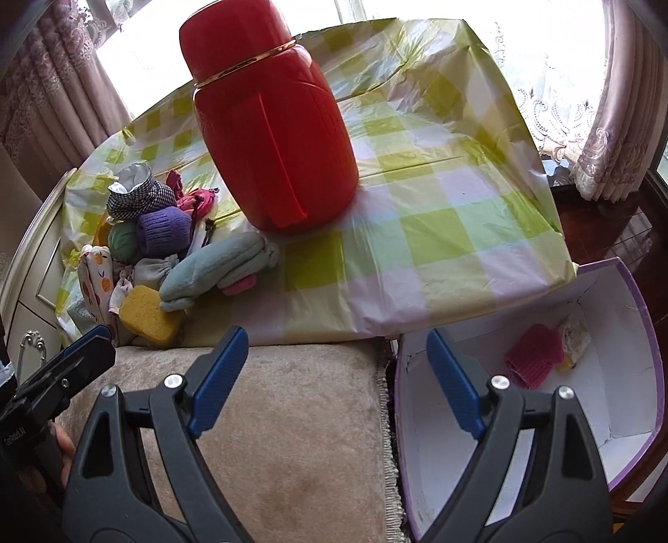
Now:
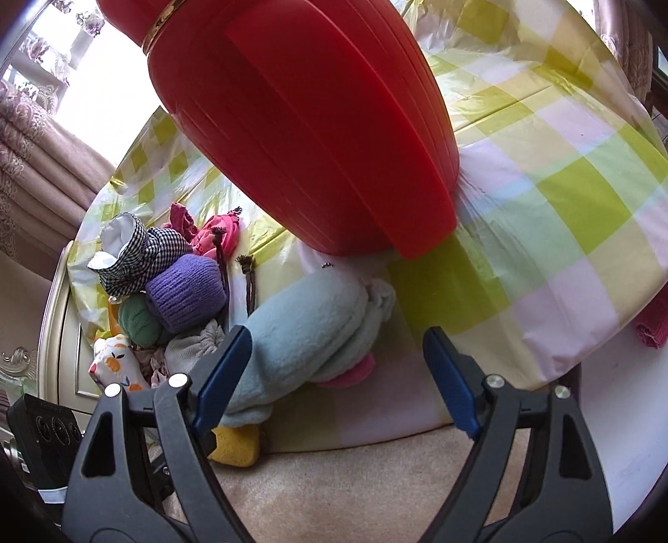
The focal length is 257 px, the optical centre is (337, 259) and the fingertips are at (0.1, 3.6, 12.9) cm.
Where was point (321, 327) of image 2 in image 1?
[232, 249]
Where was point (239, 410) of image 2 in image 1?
[174, 298]
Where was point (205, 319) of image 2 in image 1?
[171, 251]
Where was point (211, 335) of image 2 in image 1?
[171, 261]
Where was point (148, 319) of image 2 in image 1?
[131, 240]
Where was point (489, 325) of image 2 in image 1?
[330, 287]
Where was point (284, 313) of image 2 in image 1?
[216, 244]
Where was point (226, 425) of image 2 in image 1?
[161, 309]
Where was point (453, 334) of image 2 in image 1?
[308, 287]
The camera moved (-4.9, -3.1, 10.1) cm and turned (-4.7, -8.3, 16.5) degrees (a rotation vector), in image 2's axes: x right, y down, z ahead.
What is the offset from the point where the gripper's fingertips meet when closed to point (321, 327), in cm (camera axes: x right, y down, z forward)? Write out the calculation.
Same point in image 1: (232, 249)
Lens distortion: small
Corrected for the turn = (232, 249) rotated by (4.7, 8.3, -16.5) degrees = (271, 253)
Parallax in y = 253 - 327 = -74 px
Pixels from centre = 253 - 259 = -6 px
Depth = (focal length * move down - pixels from centre * move ahead) / parallax = (257 * (-3.1) - (-6) * 10.1) / (-74) = (-796.7 - (-60.6)) / (-74) = -736.1 / (-74) = 9.9 cm
Right of the camera = (x - centre x) * depth / focal length = (321 - 337) * 9.9 / 257 = -0.6 cm
Down from the camera = (y - centre y) * depth / focal length = (327 - 259) * 9.9 / 257 = 2.6 cm
From the fingertips = (right, down, depth) - fingertips = (-0.6, 2.6, 9.9) - (0.1, 3.6, 12.9) = (-0.7, -1.0, -3.0) cm
Between the fingers? maybe
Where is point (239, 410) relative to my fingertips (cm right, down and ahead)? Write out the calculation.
Same point in image 1: (174, 298)
Lens distortion: too large to triangulate
Depth ≈ 11.8 cm
Right of the camera ≈ -5.5 cm
Down from the camera ≈ 8.4 cm
From the fingertips = (right, down, depth) - fingertips = (-5.5, 8.4, 11.8) - (0.1, 3.6, 12.9) = (-5.6, 4.8, -1.1) cm
Between the fingers? no
